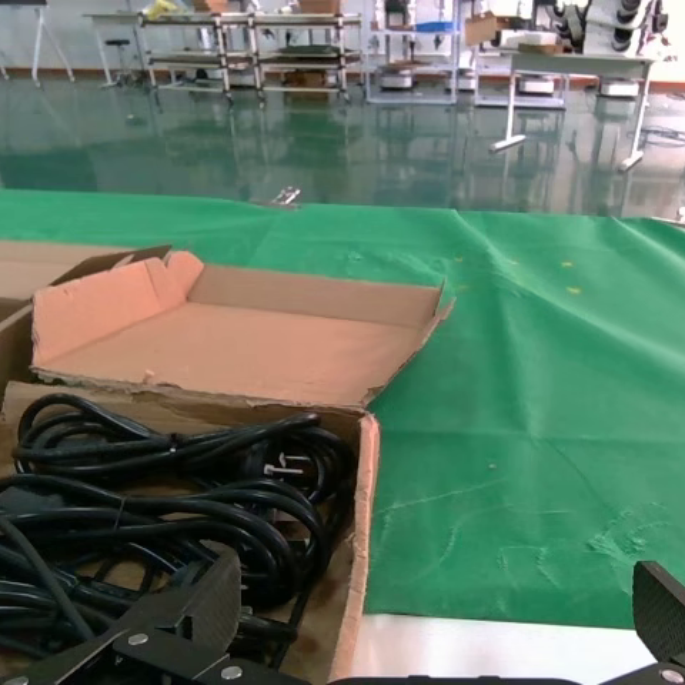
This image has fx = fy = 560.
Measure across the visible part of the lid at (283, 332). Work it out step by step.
Actual size ≈ 26.6 cm
Opposite edges: (35, 309), (423, 345)
Size in the image = √((423 − 35)² + (345 − 309)²) = 390 px
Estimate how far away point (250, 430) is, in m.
0.293
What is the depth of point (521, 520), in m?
0.301
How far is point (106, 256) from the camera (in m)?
0.429
